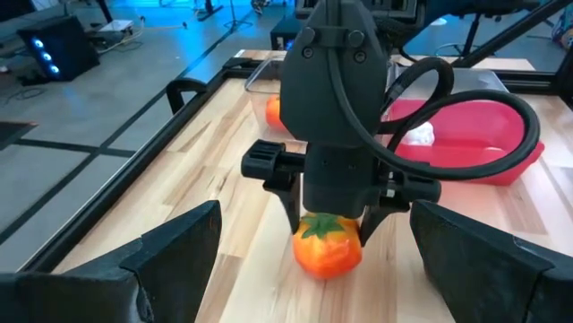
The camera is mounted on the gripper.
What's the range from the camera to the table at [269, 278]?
32.9 cm
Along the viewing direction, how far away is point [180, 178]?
46.3 cm
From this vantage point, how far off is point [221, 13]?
431.0 cm
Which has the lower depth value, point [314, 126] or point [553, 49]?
point [314, 126]
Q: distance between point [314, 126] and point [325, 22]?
5.5 cm
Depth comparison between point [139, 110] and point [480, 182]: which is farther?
point [139, 110]
